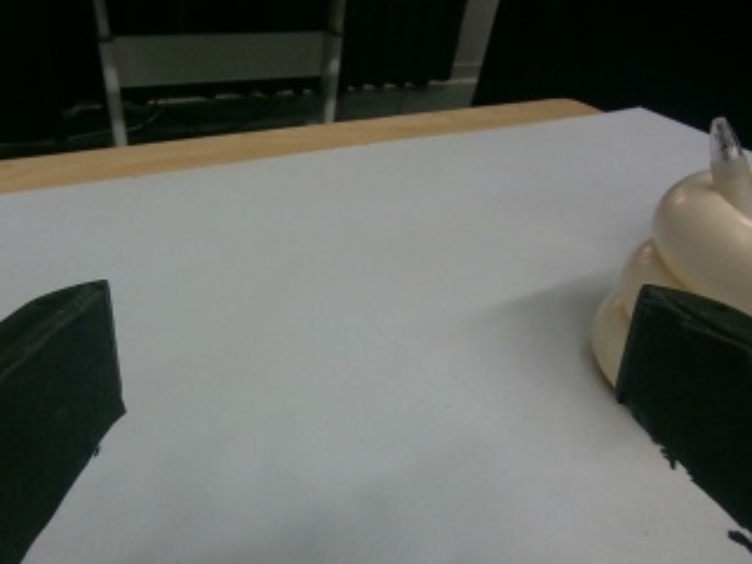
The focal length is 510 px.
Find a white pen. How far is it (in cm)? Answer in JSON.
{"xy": [729, 163], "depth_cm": 19.7}
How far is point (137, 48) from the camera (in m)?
1.538
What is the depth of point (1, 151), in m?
1.653
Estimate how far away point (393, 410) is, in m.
0.227
